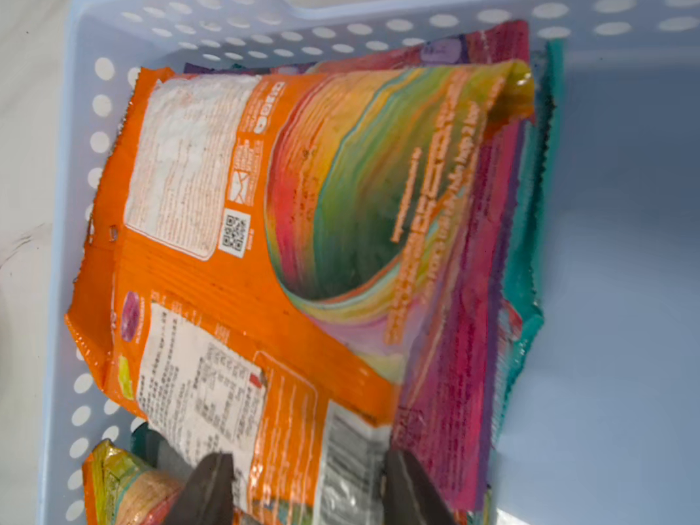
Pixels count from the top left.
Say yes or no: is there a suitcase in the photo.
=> No, there isn't.
What is the Euclidean distance from the gripper fingertips to the teal bag at x=522, y=269? Give it in millimeters. Roughly is fine. Reply in plain English.
=> The distance from the fingertips to the teal bag at x=522, y=269 is 88 mm.
in the cam frame, jaws up or down toward the purple bag at x=463, y=308
Reply in plain English.
=> Per the wrist feed, pointing the jaws at the purple bag at x=463, y=308 needs a move up.
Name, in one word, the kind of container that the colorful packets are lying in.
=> Basket
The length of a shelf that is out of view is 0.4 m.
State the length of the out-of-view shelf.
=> The out-of-view shelf is 0.4 m long.
The purple bag at x=463, y=308: still ahead of the fingertips after they advance 64 mm in the direction they face?
=> No
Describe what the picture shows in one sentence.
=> A light blue plastic basket with round and oval holes holds several colorful, shiny packets, with a mostly orange one on top and dark gripper fingers at the bottom edge.
